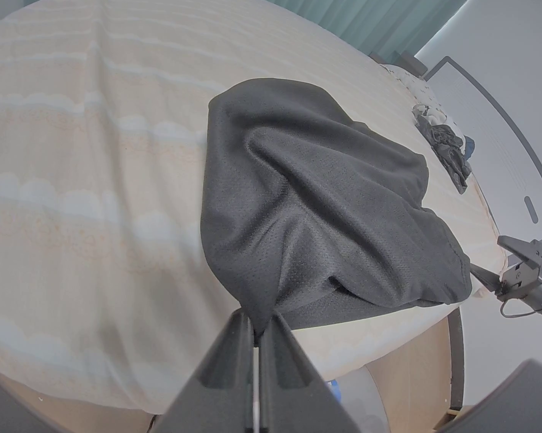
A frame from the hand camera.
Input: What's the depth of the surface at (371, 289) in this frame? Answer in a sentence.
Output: The distance from the camera to the surface at (371, 289) is 129 mm.
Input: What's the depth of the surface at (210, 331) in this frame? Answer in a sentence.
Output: The distance from the camera to the surface at (210, 331) is 85 mm.
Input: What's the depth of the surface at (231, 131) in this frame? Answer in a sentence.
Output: The distance from the camera to the surface at (231, 131) is 130 mm.
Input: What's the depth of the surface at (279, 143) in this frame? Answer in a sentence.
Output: The distance from the camera to the surface at (279, 143) is 134 mm.
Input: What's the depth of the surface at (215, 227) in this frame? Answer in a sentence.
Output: The distance from the camera to the surface at (215, 227) is 103 mm.
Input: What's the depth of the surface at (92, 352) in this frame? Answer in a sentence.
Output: The distance from the camera to the surface at (92, 352) is 56 mm.
